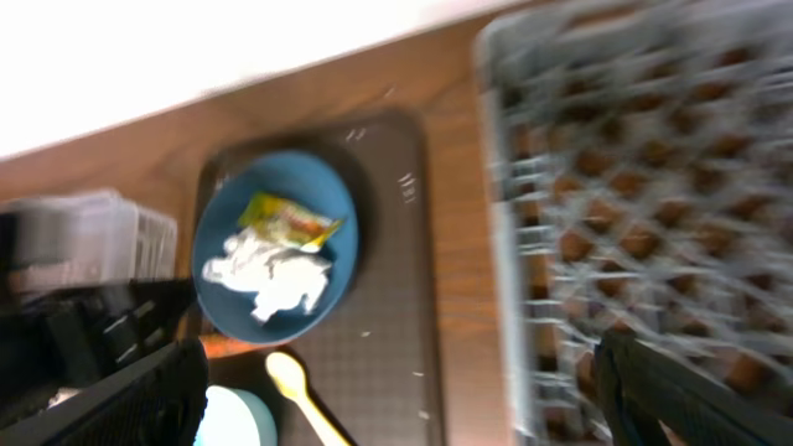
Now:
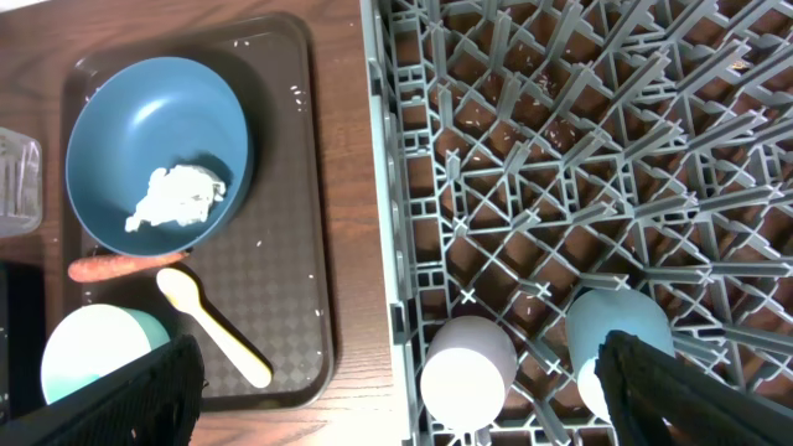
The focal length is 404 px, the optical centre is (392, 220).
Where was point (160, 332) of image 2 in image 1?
[267, 417]
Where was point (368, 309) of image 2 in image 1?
[481, 417]
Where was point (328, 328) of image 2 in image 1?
[437, 435]
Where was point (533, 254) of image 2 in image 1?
hidden
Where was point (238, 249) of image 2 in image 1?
[344, 338]
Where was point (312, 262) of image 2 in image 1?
[420, 358]
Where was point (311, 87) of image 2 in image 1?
[423, 178]
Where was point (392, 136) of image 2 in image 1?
[512, 235]
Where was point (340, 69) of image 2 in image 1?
[451, 160]
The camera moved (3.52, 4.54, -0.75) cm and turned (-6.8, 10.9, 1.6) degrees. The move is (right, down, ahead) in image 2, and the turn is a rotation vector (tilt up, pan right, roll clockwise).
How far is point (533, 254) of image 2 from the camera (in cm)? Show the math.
Same point in image 1: hidden, so can't triangulate
Depth ≈ 37.1 cm
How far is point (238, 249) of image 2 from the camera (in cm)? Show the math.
Same point in image 1: (344, 338)
Lens distortion: small
Without the rotation = (344, 338) rotated by (6.8, -10.9, -1.6) degrees = (268, 293)
Shift in y = 293 − 249 = 44 px
Pixels from centre = 293 − 220 = 73 px
Depth = (focal length × move down − pixels from centre × move ahead) ÷ shift = (404 × 4.54 − 73 × (-0.75)) ÷ 44 = (1834.16 − (-54.75)) ÷ 44 = 1888.91 ÷ 44 = 42.9 cm
